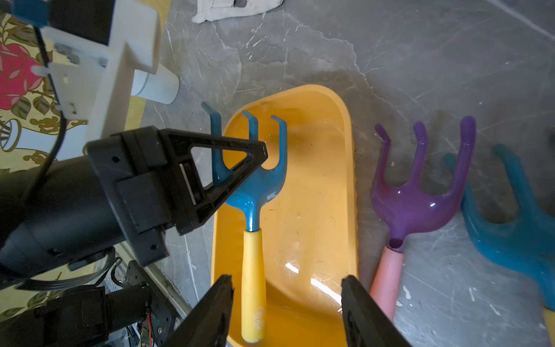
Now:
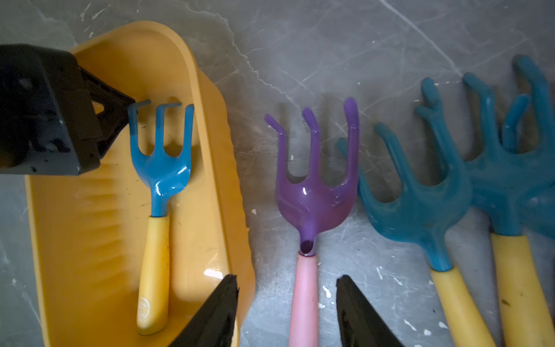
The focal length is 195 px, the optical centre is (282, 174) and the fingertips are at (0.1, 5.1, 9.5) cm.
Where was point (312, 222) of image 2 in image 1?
[404, 223]
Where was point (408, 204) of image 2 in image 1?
[523, 231]
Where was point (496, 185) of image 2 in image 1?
out of view
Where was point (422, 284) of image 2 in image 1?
[529, 324]
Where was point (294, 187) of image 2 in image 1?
[390, 189]
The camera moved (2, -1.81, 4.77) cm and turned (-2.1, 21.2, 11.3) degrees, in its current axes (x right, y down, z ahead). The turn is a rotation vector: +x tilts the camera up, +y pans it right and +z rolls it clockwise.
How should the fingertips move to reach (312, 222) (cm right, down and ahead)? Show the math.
Match in image 1: (404, 223)
Lens distortion: small
Without the rotation = (404, 223) rotated by (2.1, -21.2, -11.3) degrees = (324, 194)
Disparity in y = 194 - 222 = -28 px
Pixels from centre = 194 - 174 = 20 px
Depth = (focal length * move down - pixels from centre * move ahead) / disparity = (195 * (-1.81) - 20 * 4.77) / (-28) = (-352.95 - 95.4) / (-28) = -448.35 / (-28) = 16.0 cm
Right of the camera ≈ 2.5 cm
Down from the camera ≈ 3.7 cm
From the fingertips = (right, down, depth) - fingertips = (2.5, 3.7, 16.0) - (0.1, 5.1, 9.5) = (2.4, -1.4, 6.5) cm
If I closed now, would that point be between the fingertips? no
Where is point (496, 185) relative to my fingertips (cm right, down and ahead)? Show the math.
Match in image 1: out of view, so can't triangulate
Estimated depth ≈ 14.0 cm
Right of the camera = (x - centre x) * depth / focal length = (496 - 282) * 14.0 / 195 = 15.4 cm
Down from the camera = (y - centre y) * depth / focal length = (185 - 174) * 14.0 / 195 = 0.8 cm
From the fingertips = (right, down, depth) - fingertips = (15.4, 0.8, 14.0) - (0.1, 5.1, 9.5) = (15.3, -4.3, 4.5) cm
If I closed now, would that point be between the fingertips? no
